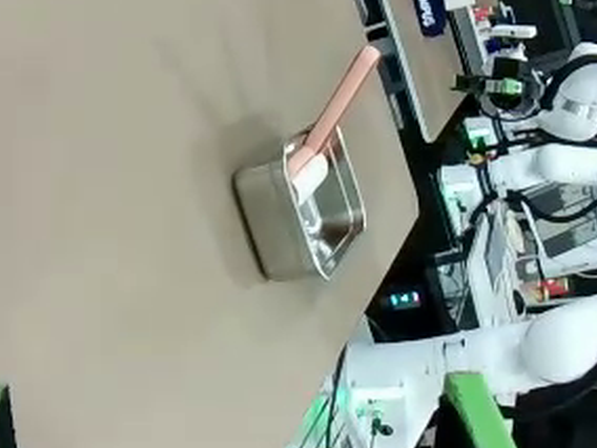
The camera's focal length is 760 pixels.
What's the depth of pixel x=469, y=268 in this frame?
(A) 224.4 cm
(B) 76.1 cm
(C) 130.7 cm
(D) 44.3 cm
A
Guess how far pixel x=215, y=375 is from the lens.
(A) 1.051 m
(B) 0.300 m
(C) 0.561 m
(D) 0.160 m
C
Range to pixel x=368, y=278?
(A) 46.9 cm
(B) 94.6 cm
B
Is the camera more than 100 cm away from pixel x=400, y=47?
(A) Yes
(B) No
A
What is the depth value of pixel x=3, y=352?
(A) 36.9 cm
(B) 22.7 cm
A
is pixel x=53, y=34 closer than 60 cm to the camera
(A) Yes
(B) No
A
